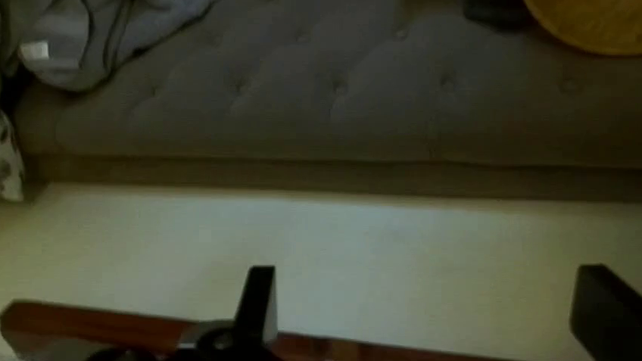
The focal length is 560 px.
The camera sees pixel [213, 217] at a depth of 91 centimeters.
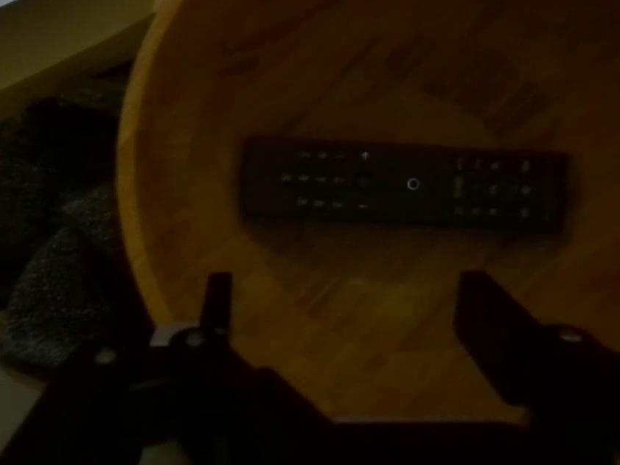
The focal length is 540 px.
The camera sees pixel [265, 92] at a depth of 30 centimeters.
